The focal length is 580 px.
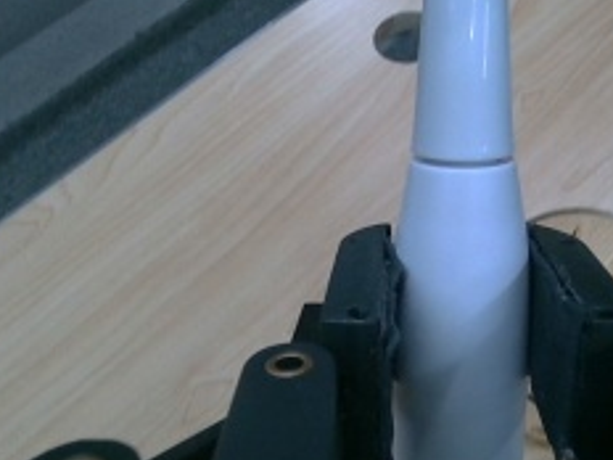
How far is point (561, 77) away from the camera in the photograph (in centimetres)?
35.1

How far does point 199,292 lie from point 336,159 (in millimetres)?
114

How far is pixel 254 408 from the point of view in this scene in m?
0.065

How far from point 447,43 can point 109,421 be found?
28.9 centimetres

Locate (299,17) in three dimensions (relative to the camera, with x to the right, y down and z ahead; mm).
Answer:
(-3, -155, 427)

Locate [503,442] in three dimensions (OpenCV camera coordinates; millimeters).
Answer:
(34, 37, 95)

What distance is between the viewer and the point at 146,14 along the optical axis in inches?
54.41

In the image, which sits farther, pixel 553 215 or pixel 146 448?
pixel 146 448

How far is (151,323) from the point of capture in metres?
0.336

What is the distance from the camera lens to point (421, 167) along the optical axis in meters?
0.090

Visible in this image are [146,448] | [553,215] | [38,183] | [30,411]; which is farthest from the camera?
[38,183]

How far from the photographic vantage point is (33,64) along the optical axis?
138.1 cm

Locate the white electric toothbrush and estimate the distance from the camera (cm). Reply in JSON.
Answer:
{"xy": [461, 189], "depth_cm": 8.6}

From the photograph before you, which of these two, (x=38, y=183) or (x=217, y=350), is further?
(x=38, y=183)

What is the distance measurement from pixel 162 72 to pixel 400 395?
129.2 centimetres

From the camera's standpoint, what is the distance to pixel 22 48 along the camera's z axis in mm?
1415

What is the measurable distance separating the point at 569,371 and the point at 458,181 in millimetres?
32

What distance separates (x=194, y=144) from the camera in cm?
39.1
